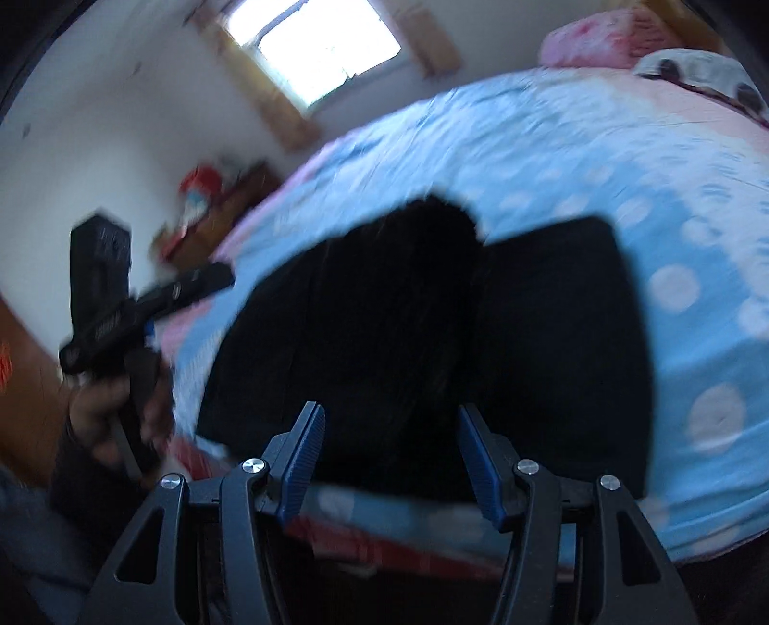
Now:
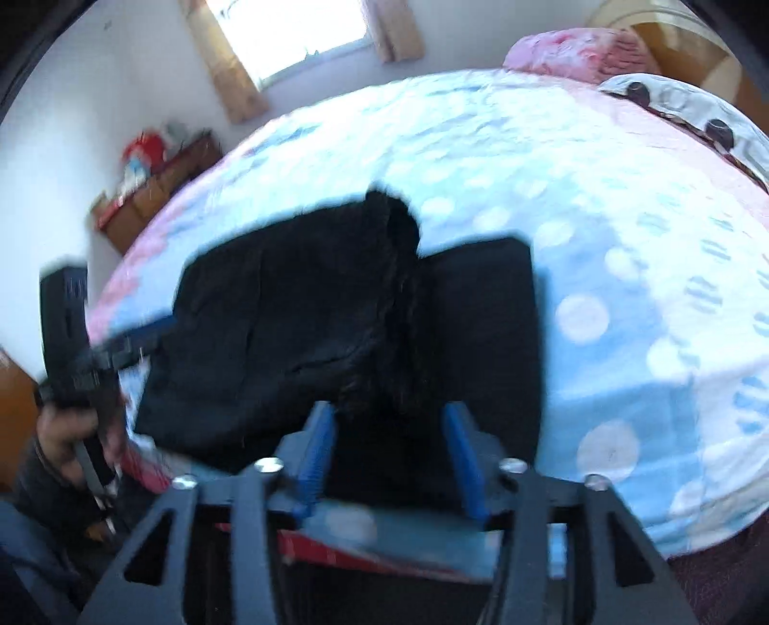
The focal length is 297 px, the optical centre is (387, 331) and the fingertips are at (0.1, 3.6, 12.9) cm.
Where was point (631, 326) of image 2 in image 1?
[719, 290]
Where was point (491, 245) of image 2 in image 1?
[578, 226]
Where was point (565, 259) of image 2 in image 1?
[648, 235]
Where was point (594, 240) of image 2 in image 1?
[669, 214]
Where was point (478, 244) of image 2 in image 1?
[565, 226]
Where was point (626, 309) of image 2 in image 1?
[711, 275]
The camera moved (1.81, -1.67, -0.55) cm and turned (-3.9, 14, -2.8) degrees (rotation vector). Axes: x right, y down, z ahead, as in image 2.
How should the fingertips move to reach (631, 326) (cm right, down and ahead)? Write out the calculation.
In image 1: (719, 290)
Lens distortion: too large to triangulate
Estimated depth ~ 11.8 cm
Right of the camera ~ 13.0 cm
Down from the camera ~ -0.3 cm
Offset = (right, down, depth) - fingertips = (13.0, -0.3, 11.8) - (0.1, 3.6, 12.9) = (12.9, -3.9, -1.1) cm
Is that point where the fingertips would close? no
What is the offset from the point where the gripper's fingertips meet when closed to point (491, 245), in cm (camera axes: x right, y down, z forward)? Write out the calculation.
In image 1: (578, 226)
Lens distortion: too large to triangulate
Estimated depth ~ 18.1 cm
Right of the camera ~ 6.9 cm
Down from the camera ~ -5.7 cm
Offset = (right, down, depth) - fingertips = (6.9, -5.7, 18.1) - (0.1, 3.6, 12.9) = (6.8, -9.3, 5.2) cm
Is that point where the fingertips would close? no
